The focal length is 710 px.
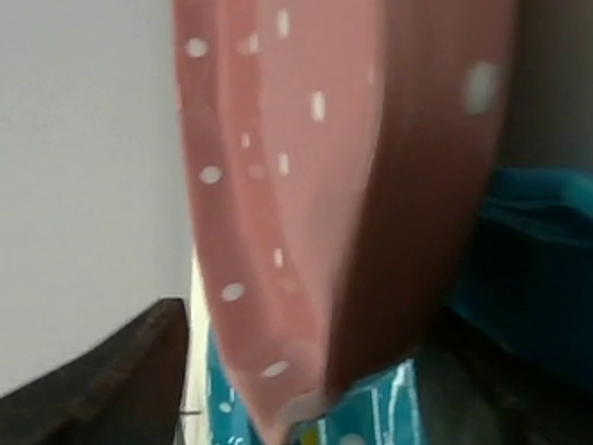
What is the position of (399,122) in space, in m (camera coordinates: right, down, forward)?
(0.013, -0.012, 0.087)

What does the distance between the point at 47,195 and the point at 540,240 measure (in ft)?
1.72

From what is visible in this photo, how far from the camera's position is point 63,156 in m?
0.56

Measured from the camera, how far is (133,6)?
0.48m

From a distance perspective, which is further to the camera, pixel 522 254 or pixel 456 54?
pixel 522 254

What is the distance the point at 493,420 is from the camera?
0.282 feet

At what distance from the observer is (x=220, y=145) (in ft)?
0.81

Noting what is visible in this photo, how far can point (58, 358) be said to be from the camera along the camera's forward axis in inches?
30.37

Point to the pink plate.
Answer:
[340, 59]

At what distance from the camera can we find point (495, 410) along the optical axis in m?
0.09

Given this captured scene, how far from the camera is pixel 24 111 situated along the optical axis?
1.689ft

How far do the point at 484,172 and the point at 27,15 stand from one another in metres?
0.44

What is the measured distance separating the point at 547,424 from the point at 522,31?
80 millimetres

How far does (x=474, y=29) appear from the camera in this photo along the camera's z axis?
0.279 ft

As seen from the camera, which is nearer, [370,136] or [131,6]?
[370,136]

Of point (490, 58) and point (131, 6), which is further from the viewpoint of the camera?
point (131, 6)

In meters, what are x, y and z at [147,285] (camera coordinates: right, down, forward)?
(-0.152, 0.064, 0.721)
